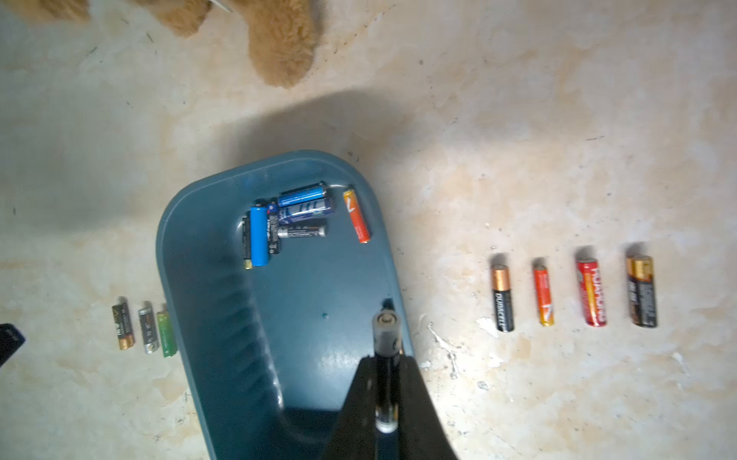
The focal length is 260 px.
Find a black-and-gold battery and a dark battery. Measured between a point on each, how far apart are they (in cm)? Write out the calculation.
Black-and-gold battery: at (641, 285), depth ≈ 18.8 cm
Dark battery: at (500, 272), depth ≈ 20.0 cm
Difference across the image ≈ 9.7 cm
Depth difference = 20.0 − 18.8 = 1.2 cm
Straight-line distance = √(difference across the image² + depth difference²) = √(9.7² + 1.2²) = 9.8 cm
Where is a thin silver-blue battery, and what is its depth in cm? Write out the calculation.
Pixel: (313, 192)
Edge pixels: (277, 202), (327, 188)
Apparent span = √((327 − 277)² + (202 − 188)²) = 52 px
Real span ≈ 4.4 cm
Distance from the camera = focal length × real span ÷ apparent span = 260 × 4.4 ÷ 52 = 22.0 cm
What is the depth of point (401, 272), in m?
0.22
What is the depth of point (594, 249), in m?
0.20
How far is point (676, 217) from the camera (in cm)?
19.1
